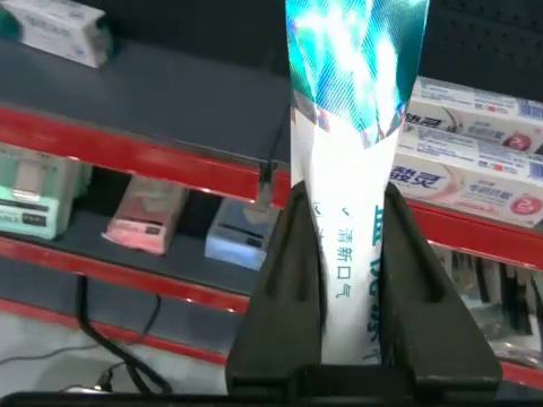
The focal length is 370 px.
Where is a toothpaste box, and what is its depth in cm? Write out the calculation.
Location: (464, 174)
Edge pixels: (474, 213), (491, 144)
Apparent span = √((491 − 474)² + (213 − 144)²) = 71 px
True span ≈ 7.0 cm
Distance = focal length × true span / apparent span = 370 × 7.0 / 71 = 36.5 cm
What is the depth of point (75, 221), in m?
0.788
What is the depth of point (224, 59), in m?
0.477
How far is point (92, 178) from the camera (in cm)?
83.1
